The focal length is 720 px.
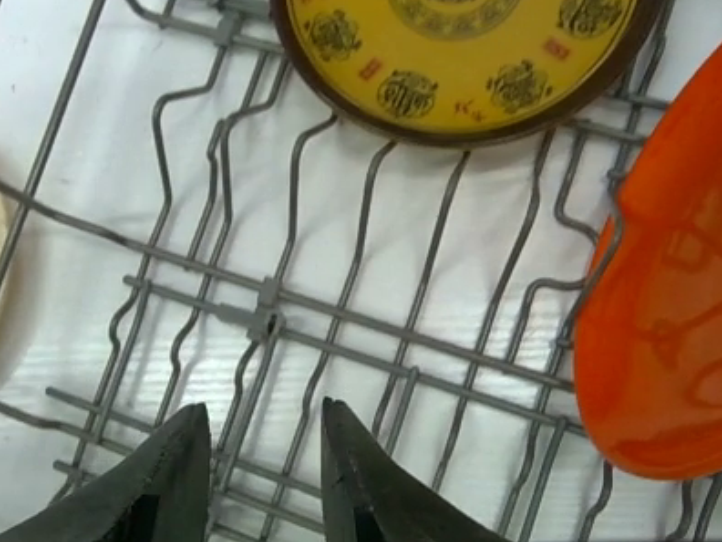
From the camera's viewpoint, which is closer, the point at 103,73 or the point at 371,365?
the point at 371,365

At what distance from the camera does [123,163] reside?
31.6cm

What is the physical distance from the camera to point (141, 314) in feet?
0.989

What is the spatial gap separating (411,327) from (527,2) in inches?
5.20

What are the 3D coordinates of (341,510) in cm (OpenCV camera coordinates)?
(-0.3, 3.3, 9.8)

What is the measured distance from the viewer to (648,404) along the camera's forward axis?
0.770 feet

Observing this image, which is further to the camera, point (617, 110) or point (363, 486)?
point (617, 110)

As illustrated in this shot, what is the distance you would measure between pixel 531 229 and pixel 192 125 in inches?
5.92

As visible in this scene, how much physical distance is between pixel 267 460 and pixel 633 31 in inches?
8.44

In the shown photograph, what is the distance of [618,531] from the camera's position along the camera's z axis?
0.272 meters

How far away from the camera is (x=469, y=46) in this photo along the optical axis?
28.9cm

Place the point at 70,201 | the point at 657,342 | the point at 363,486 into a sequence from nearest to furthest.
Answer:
the point at 363,486 < the point at 657,342 < the point at 70,201

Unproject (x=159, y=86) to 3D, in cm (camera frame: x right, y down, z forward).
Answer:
(-9.0, -8.2, 32.0)

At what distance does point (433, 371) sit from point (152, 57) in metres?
0.186

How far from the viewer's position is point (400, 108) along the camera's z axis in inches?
11.33

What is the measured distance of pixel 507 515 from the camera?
27.5cm

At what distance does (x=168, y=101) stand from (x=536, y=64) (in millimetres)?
144

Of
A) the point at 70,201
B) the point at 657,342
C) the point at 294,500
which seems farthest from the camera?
the point at 70,201

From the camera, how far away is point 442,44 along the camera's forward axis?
0.291m

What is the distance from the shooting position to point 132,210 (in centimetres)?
31.2

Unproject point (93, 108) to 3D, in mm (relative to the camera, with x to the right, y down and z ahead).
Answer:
(-121, -74, 321)

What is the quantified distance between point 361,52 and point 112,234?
0.424 ft

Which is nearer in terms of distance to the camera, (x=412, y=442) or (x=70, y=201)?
(x=412, y=442)
